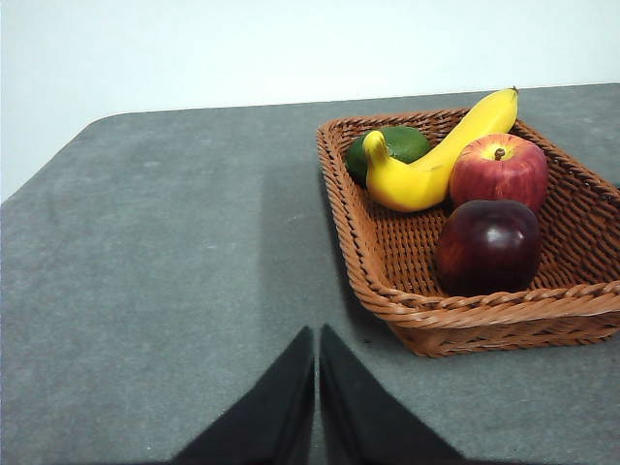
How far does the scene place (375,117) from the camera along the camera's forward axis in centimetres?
44.4

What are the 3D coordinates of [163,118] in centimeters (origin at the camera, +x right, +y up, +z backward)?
(-23.5, 17.5, -67.3)

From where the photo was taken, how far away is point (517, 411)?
0.23 m

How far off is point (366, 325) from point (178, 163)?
0.34m

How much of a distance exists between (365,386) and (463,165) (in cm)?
27.9

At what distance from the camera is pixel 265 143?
1.864 feet

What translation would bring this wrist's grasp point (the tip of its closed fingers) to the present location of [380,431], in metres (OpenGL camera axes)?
(0.009, -0.003, 0.050)

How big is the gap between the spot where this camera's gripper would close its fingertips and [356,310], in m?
0.18

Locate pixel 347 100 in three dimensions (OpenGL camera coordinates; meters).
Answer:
(0.048, 0.215, -0.712)

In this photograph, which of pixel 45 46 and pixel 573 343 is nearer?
pixel 573 343

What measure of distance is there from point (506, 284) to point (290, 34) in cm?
52.4

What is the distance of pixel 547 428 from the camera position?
22.4 centimetres

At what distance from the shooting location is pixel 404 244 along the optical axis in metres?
0.35

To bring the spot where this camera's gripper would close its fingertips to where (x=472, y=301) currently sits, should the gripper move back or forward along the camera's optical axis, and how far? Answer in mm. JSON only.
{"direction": "forward", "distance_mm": 89}

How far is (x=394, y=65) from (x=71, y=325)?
0.58m

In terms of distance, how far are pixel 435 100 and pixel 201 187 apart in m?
0.42

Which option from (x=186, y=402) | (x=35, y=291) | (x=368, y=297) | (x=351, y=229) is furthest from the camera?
(x=35, y=291)

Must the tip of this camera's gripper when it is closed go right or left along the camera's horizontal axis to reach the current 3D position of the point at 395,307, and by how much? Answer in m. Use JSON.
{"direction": "right", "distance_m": 0.037}

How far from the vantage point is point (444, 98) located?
0.70 m

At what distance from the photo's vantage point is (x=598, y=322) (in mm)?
244

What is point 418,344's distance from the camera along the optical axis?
25.0cm

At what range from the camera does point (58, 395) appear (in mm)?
250

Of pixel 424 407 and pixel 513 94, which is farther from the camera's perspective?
pixel 513 94

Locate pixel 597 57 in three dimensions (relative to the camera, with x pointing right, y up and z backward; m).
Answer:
(0.451, 0.284, -0.711)

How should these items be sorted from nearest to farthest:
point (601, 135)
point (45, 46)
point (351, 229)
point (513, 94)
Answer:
point (351, 229) < point (513, 94) < point (601, 135) < point (45, 46)

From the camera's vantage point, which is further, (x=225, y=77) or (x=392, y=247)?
(x=225, y=77)

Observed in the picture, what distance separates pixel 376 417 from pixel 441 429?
172 millimetres
